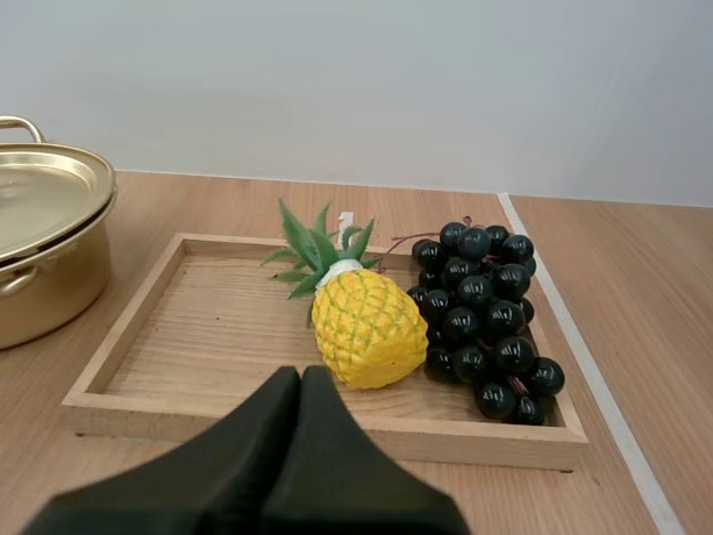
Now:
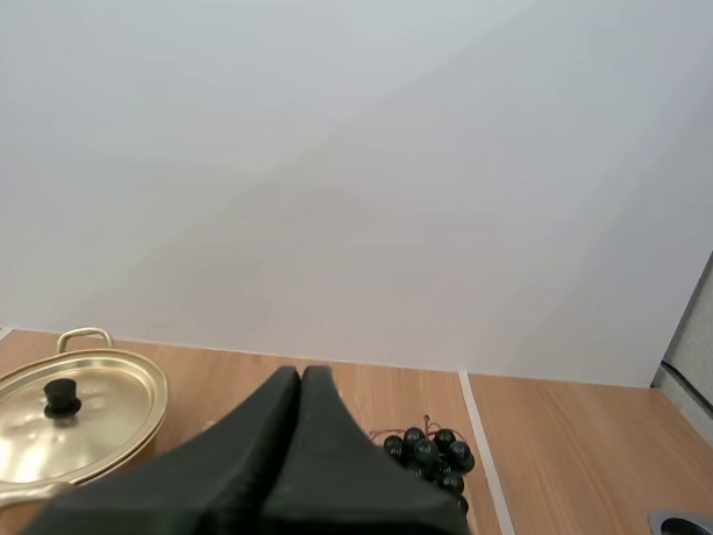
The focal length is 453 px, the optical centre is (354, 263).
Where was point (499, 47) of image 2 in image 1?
out of view
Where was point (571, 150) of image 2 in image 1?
out of view
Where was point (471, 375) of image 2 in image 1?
[513, 196]
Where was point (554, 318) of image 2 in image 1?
[626, 111]
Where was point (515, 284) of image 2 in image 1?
[581, 60]
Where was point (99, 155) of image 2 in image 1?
out of view
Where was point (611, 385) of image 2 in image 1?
[686, 206]
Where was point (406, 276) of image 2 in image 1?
[434, 52]
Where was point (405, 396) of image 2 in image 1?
[432, 216]
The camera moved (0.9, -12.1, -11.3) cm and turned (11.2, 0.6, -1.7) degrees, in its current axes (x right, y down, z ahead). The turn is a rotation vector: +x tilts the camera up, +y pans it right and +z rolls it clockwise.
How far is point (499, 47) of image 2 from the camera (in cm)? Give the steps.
Match in image 1: out of view, so can't triangulate
Depth ~ 43.2 cm
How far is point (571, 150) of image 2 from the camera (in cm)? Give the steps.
Match in image 1: out of view, so can't triangulate
Depth ~ 47.2 cm
